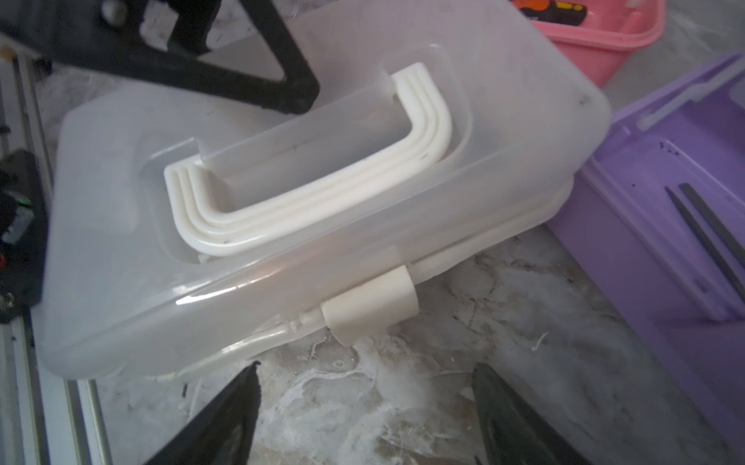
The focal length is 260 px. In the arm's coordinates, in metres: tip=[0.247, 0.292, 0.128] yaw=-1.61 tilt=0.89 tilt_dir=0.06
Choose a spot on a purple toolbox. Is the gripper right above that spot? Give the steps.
Purple toolbox: at (676, 138)
Spot straight below the gripper: (386, 368)
Error right in the image ≈ 0.263 m
Error up in the image ≈ 0.175 m
Image right, in the arm's axes = (cos(yaw), sin(yaw)) = (cos(-1.61), sin(-1.61)) = (-0.039, -0.999)
Image up, in the arm's axes = (-sin(yaw), cos(yaw)) = (0.999, -0.039)
Move = error right × image right + error up × image up = 0.263 × (-0.039, -0.999) + 0.175 × (0.999, -0.039) = (0.165, -0.270) m
Goal = tip + move = (0.247, 0.292) + (0.165, -0.270) = (0.412, 0.022) m
Length of the move = √(0.165² + (-0.270)²) = 0.316 m
Lined up (within 0.02 m)? 0.316 ≥ 0.02, so no
